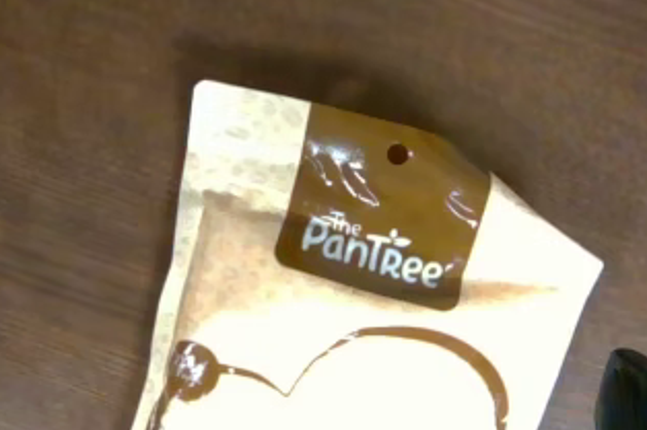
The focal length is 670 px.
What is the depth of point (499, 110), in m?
0.271
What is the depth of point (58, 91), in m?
0.276
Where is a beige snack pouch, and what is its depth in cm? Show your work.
Location: (378, 289)
Endpoints: (162, 302), (553, 383)
Apparent size = √((553 - 162)² + (383 - 302)²) = 399 px
True size ≈ 15.0 cm
Depth = focal length · true size / apparent size = 670 · 15.0 / 399 = 25.2 cm
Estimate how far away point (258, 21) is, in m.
0.275
